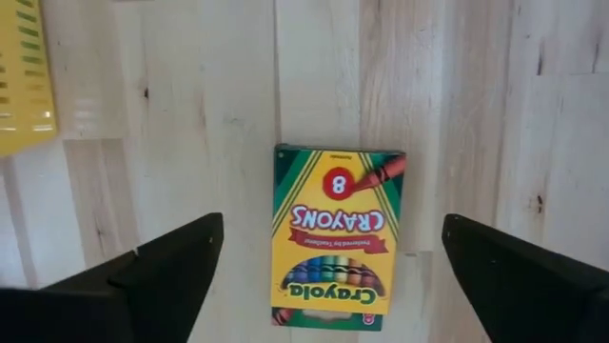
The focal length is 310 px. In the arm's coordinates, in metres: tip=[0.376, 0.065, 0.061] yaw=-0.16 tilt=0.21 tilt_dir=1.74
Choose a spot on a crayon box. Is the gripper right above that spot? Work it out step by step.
Crayon box: at (337, 185)
Going straight down, the gripper lands at: (332, 188)
Gap right in the image ≈ 0.002 m
Gap up in the image ≈ 0.002 m
Image right, in the arm's axes = (cos(yaw), sin(yaw)) = (cos(-0.16), sin(-0.16)) = (0.987, -0.159)
Image up, in the arm's axes = (-sin(yaw), cos(yaw)) = (0.159, 0.987)
Move = gap right × image right + gap up × image up = 0.002 × (0.987, -0.159) + 0.002 × (0.159, 0.987) = (0.002, 0.002) m
Target = tip + move = (0.376, 0.065) + (0.002, 0.002) = (0.378, 0.067) m
Distance to move = √(0.002² + 0.002²) = 0.003 m
Lined up (within 0.02 m)? 0.003 < 0.02, so yes
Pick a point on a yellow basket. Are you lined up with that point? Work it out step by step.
Yellow basket: at (29, 128)
Going straight down, the gripper lands at: (332, 188)
Gap right in the image ≈ -0.157 m
Gap up in the image ≈ 0.033 m
Image right, in the arm's axes = (cos(yaw), sin(yaw)) = (cos(-0.16), sin(-0.16)) = (0.987, -0.159)
Image up, in the arm's axes = (-sin(yaw), cos(yaw)) = (0.159, 0.987)
Move = gap right × image right + gap up × image up = -0.157 × (0.987, -0.159) + 0.033 × (0.159, 0.987) = (-0.150, 0.058) m
Target = tip + move = (0.376, 0.065) + (-0.150, 0.058) = (0.226, 0.123) m
Distance to move = √((-0.150)² + 0.058²) = 0.161 m
Lined up (within 0.02 m)? 0.161 ≥ 0.02, so no
